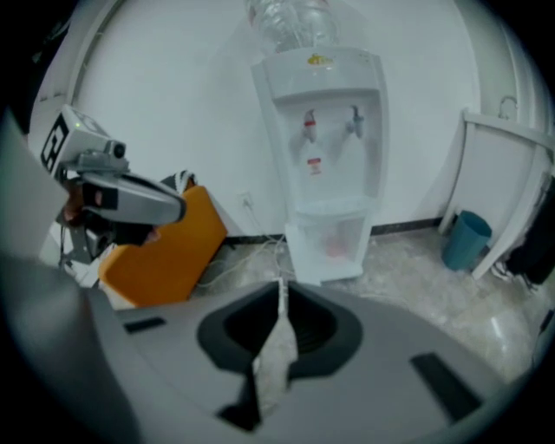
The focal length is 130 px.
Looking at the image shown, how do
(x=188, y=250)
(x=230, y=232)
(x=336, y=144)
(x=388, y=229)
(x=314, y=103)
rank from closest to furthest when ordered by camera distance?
(x=314, y=103), (x=336, y=144), (x=188, y=250), (x=388, y=229), (x=230, y=232)

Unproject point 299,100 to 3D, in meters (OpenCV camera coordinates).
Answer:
(0.046, -0.274, 0.237)

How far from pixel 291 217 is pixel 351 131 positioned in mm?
288

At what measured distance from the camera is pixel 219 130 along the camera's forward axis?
528mm

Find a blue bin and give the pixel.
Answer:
(468, 238)

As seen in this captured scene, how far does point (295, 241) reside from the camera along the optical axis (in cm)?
36.0

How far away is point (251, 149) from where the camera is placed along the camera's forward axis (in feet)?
1.886

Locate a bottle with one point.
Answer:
(290, 21)

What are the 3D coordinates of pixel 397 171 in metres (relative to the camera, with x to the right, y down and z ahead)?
(0.587, -0.238, 0.496)

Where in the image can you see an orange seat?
(169, 251)

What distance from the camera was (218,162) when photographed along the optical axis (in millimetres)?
632

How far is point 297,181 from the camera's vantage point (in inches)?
13.88

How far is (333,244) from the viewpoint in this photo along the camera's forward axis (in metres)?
0.656

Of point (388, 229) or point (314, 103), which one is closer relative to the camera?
point (314, 103)

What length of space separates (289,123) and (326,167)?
149 millimetres

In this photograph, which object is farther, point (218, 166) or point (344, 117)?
point (218, 166)

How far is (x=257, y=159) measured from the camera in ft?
1.974

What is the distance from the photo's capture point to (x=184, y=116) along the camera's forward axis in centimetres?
48.4

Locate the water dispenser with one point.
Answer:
(325,121)

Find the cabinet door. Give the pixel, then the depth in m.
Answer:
[335, 237], 0.647 m

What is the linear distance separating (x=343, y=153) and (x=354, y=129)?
65 millimetres

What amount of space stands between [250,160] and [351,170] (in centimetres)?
47.5

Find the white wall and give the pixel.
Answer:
(173, 105)
